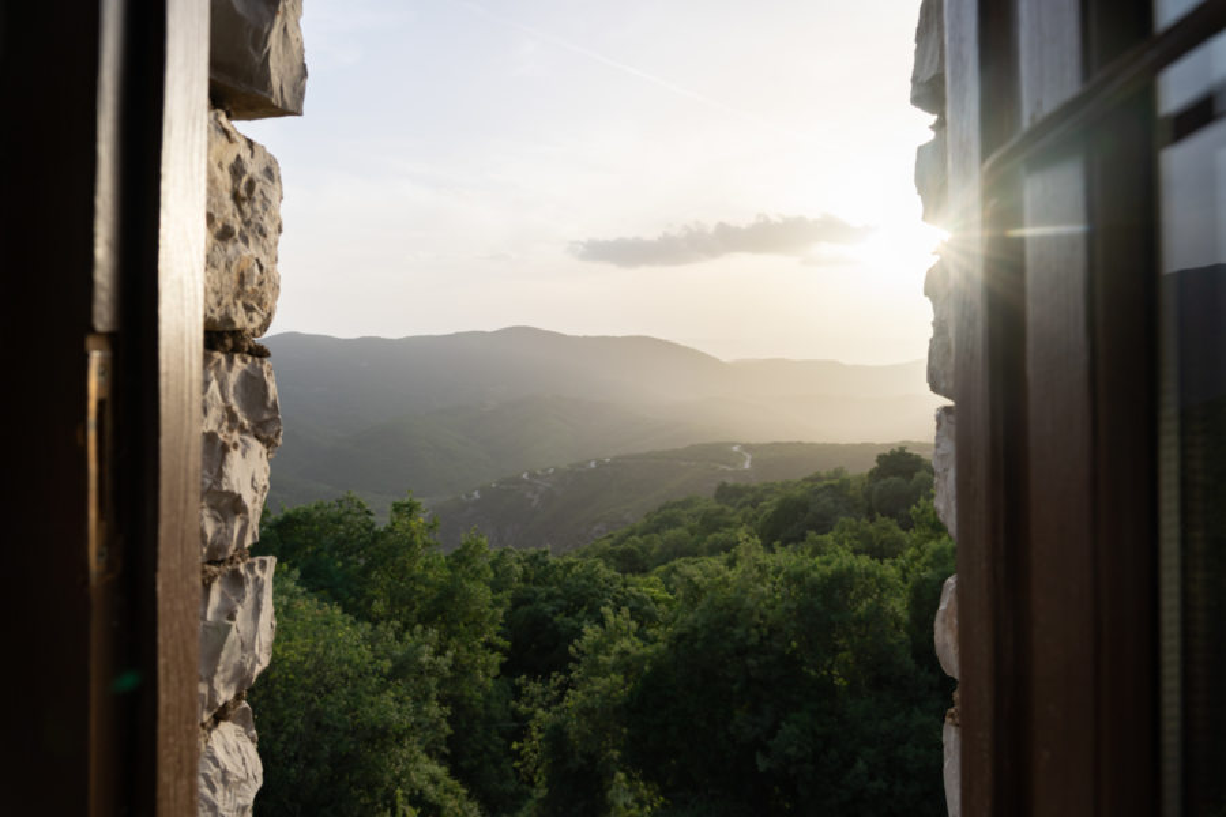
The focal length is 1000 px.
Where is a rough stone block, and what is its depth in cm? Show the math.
Position in the image: (240, 233)
Edges: (224, 113), (243, 328)
Span in pixels = √((243 - 224)² + (328 - 113)²) = 216 px
Physical span ≈ 20.0 cm
Distance from the camera = focal length · physical span / span in pixels = 1000 · 20.0 / 216 = 92.6 cm
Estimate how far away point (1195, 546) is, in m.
0.57
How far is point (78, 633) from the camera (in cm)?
57.3
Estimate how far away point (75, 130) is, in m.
0.58
